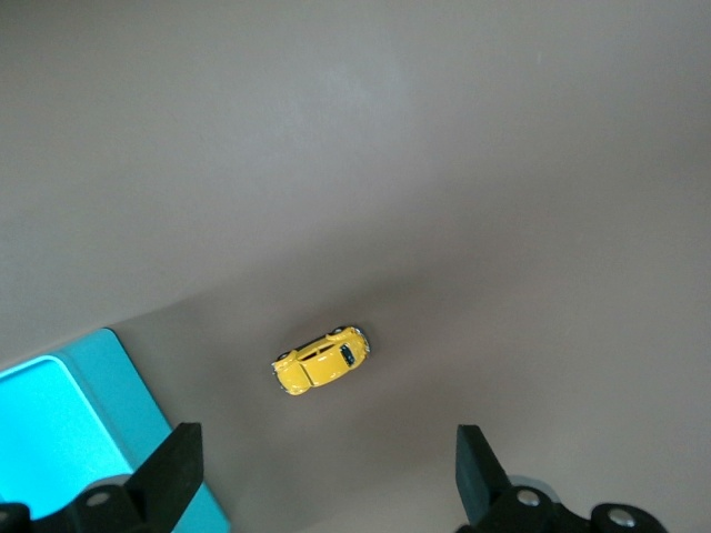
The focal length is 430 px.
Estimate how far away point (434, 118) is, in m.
0.45
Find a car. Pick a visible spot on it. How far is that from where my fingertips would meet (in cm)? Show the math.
Where the fingertips would meet: pixel (331, 434), depth ≈ 16.4 cm
Car: pixel (317, 363), depth ≈ 45.0 cm
Ahead = object depth − fingertip depth = 45.0 − 16.4 = 28.6 cm
Right of the fingertips ≈ -3.3 cm
Down from the fingertips ≈ 3.4 cm
Total distance = √(ahead² + right² + down²) = √(28.6² + (-3.3)² + 3.4²) = 29.0 cm
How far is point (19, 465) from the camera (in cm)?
50.6
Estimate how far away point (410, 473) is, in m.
0.55
